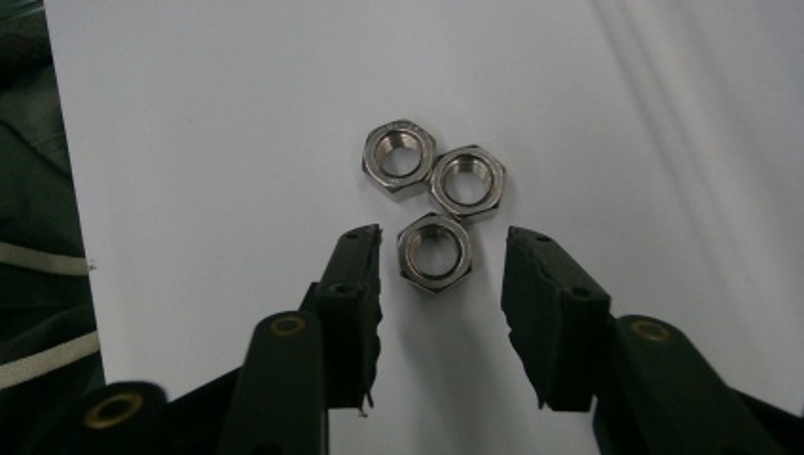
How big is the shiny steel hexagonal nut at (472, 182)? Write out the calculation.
Physical size ≈ 2.1 cm
Edges: (431, 182), (503, 182)
Size in the image = 503 − 431 = 72 px
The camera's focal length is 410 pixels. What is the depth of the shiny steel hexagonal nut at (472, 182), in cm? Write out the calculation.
Depth = focal length × physical size / size in the image = 410 × 2.1 / 72 = 12.0 cm
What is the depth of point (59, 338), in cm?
21.0
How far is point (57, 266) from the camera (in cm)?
24.1
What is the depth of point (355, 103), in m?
0.14
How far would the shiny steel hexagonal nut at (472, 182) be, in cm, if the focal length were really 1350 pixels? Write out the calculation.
Depth = focal length × physical size / size in the image = 1350 × 2.1 / 72 = 39.4 cm
